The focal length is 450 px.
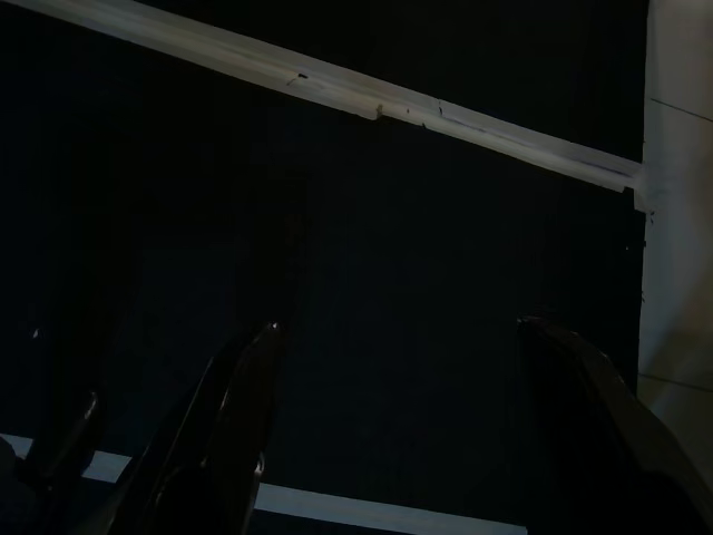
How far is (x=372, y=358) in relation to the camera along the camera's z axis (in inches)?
26.19

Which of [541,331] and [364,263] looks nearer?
[541,331]

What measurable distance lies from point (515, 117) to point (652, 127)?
315 mm

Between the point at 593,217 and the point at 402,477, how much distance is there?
561 millimetres

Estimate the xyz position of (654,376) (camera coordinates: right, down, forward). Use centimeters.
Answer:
(51.8, 19.6, 77.9)

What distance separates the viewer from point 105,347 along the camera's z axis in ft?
1.952

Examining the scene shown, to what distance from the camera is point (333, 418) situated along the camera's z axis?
63.3cm

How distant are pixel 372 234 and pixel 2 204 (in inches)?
20.21

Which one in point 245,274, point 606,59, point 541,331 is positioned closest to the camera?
point 541,331

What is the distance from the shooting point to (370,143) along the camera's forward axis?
737 mm

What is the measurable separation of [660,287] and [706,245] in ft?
0.505

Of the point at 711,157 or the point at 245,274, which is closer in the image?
the point at 245,274

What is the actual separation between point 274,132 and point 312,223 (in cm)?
15.8

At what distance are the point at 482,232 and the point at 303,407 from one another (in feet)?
1.314

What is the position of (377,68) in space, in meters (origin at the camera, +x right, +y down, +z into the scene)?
(0.035, -0.334, 0.769)

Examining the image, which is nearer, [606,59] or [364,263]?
[364,263]

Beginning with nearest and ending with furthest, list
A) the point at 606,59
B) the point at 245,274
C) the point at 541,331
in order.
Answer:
the point at 541,331 → the point at 245,274 → the point at 606,59

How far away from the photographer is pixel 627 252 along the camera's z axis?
2.686 ft

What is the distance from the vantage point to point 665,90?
0.936m

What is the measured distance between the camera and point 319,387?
64.0 cm

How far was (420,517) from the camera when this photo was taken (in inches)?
24.94

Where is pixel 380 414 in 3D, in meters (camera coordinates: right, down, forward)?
(0.034, 0.217, 0.648)

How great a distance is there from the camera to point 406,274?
704mm
